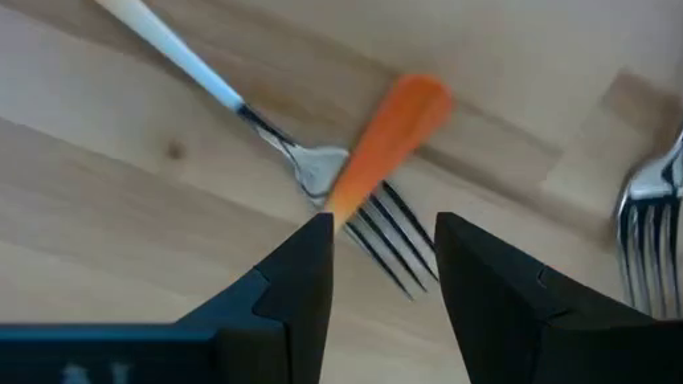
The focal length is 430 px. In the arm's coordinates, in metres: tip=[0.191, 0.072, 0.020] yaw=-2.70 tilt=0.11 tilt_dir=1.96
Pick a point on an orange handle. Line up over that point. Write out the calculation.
Orange handle: at (383, 144)
Going straight down, the gripper lands at: (388, 177)
Gap right in the image ≈ -0.002 m
Gap up in the image ≈ 0.011 m
Image right, in the arm's axes = (cos(yaw), sin(yaw)) = (cos(-2.70), sin(-2.70)) = (-0.904, -0.427)
Image up, in the arm's axes = (-sin(yaw), cos(yaw)) = (0.427, -0.904)
Move = gap right × image right + gap up × image up = -0.002 × (-0.904, -0.427) + 0.011 × (0.427, -0.904) = (0.007, -0.009) m
New position = tip + move = (0.191, 0.072) + (0.007, -0.009) = (0.198, 0.063) m
Distance to move = √(0.007² + (-0.009)²) = 0.011 m
Already lined up (within 0.02 m)? 0.011 < 0.02, so yes
